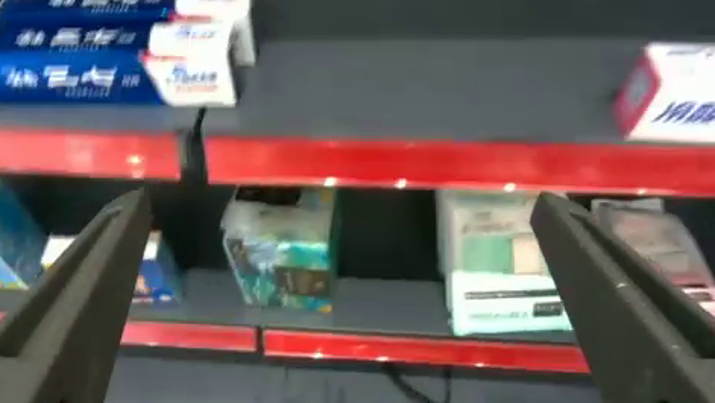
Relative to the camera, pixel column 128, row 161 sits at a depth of 42.1 cm.
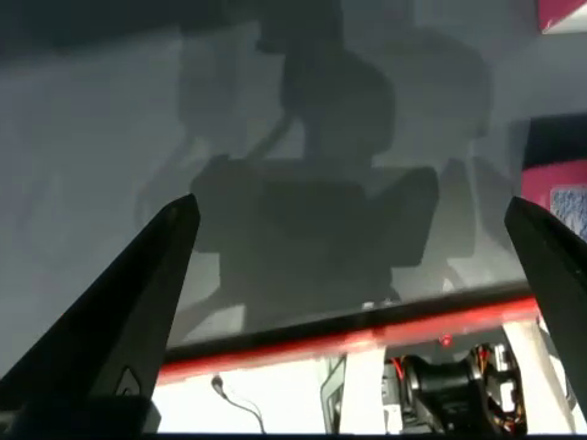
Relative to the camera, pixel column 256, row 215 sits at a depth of 17.6 cm.
